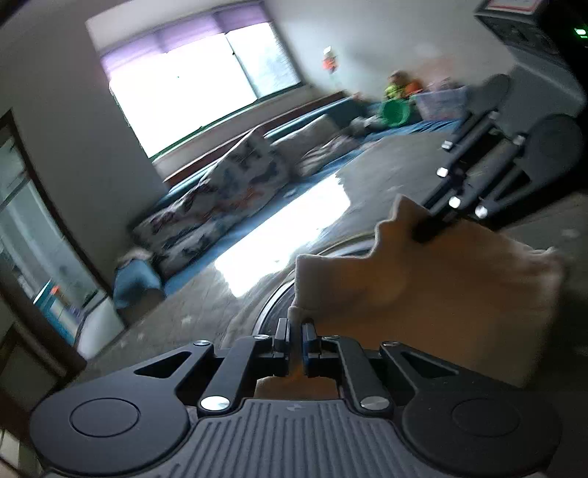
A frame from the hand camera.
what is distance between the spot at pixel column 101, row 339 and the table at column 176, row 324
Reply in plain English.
Around 88 in.
